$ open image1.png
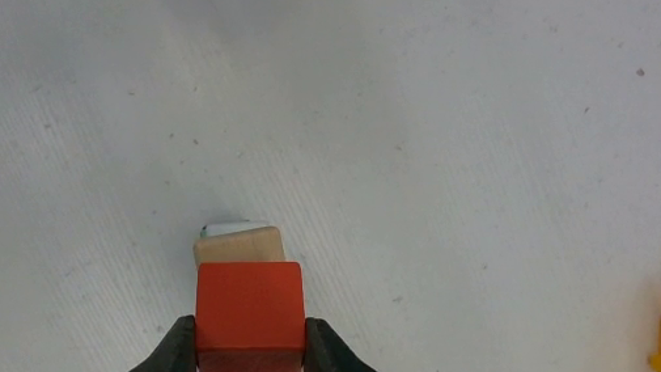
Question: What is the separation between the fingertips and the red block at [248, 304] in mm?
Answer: Around 10 mm, I'd say.

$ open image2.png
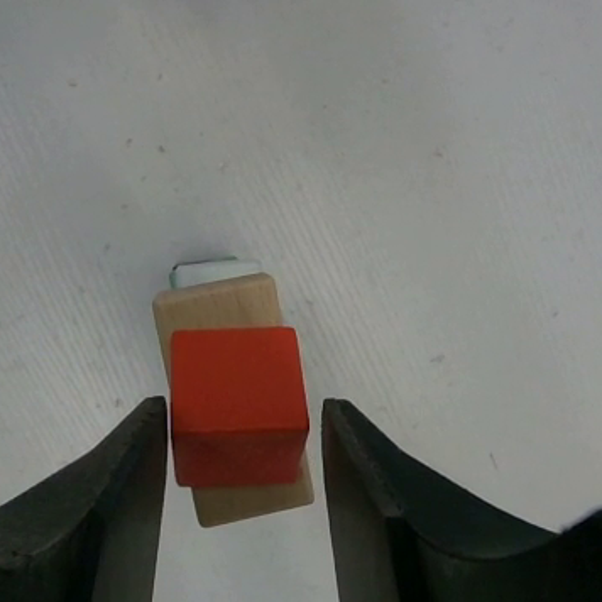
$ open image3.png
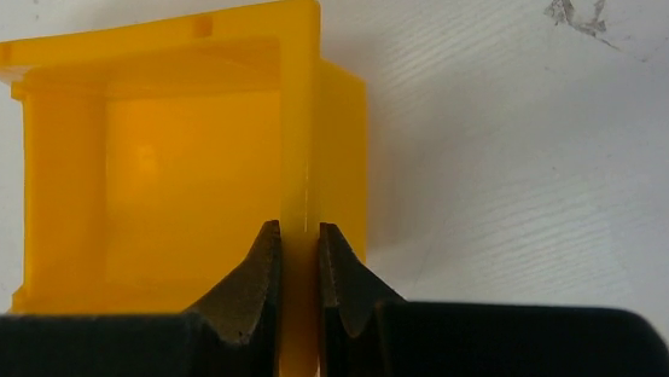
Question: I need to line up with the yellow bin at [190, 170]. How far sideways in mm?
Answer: From here, 54 mm to the left.

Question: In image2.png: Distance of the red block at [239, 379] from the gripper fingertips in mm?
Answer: 14 mm, roughly.

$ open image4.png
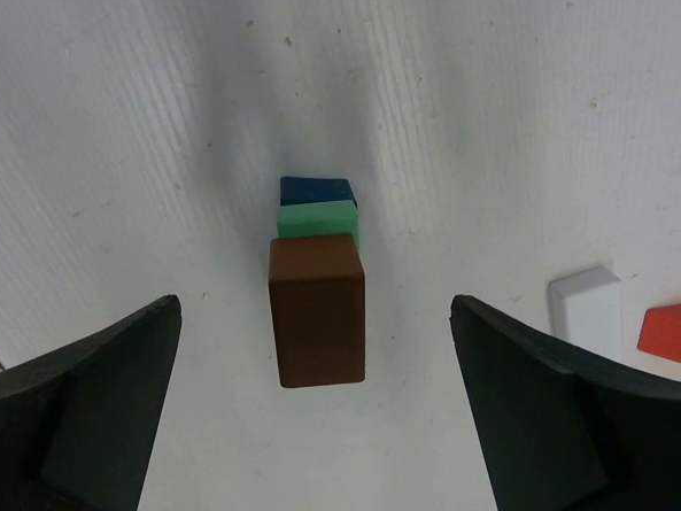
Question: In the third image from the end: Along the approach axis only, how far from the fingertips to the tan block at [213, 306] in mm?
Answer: Around 18 mm forward.

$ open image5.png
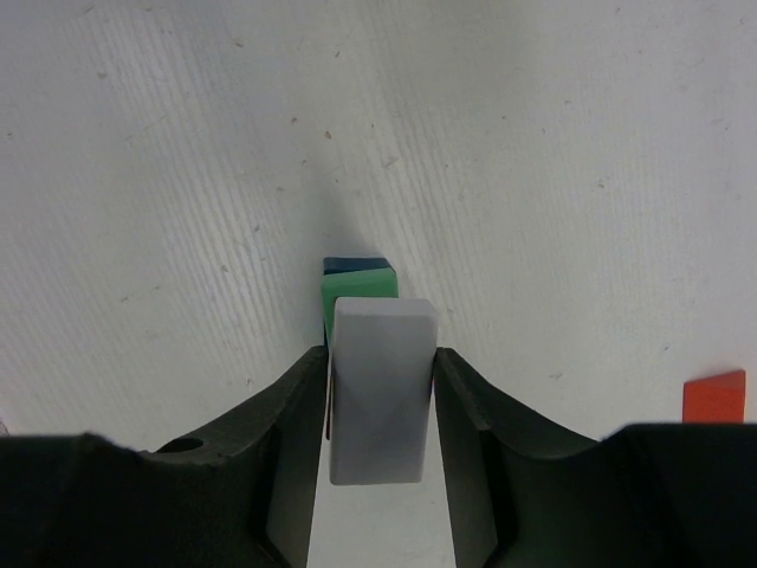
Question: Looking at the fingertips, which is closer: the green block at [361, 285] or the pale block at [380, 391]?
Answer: The pale block is nearer.

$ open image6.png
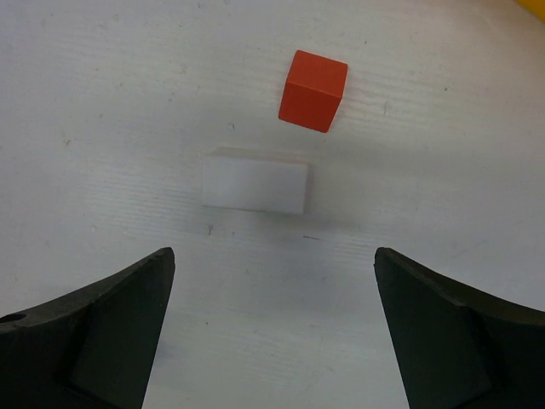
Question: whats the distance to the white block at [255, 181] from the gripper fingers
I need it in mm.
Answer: Around 54 mm to the white block at [255, 181].

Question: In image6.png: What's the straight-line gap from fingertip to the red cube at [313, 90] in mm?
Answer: 83 mm, roughly.

